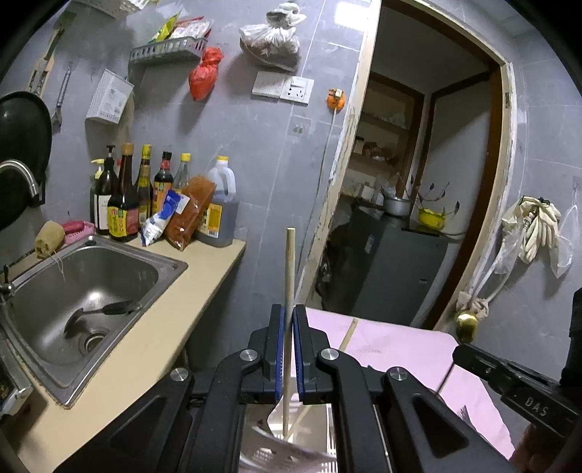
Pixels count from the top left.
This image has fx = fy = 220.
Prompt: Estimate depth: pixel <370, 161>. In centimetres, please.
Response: 180.9 cm

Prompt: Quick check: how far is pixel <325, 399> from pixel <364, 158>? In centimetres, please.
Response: 205.7 cm

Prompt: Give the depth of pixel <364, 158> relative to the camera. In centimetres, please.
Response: 179.1 cm

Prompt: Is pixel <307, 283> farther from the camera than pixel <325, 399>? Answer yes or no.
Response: yes

